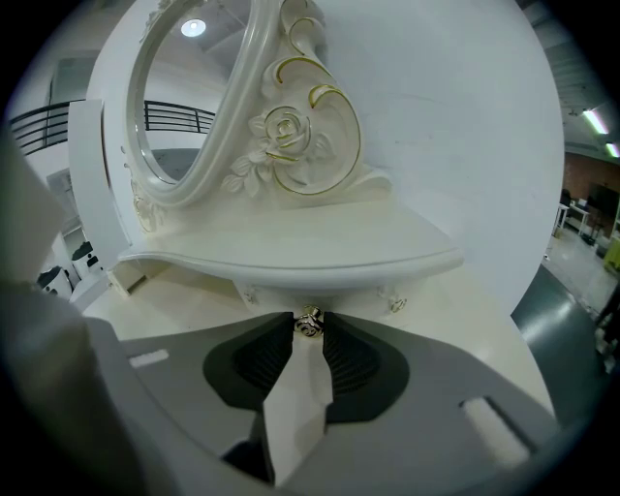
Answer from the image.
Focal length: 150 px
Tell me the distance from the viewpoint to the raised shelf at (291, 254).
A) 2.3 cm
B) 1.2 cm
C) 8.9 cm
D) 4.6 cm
C) 8.9 cm
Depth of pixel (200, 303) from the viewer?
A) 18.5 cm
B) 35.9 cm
A) 18.5 cm
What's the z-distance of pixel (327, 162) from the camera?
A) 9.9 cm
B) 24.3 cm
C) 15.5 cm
C) 15.5 cm
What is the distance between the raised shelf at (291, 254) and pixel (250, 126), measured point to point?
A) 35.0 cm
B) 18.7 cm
B) 18.7 cm
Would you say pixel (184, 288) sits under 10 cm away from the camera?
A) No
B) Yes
A) No
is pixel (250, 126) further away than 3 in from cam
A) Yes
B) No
A) Yes
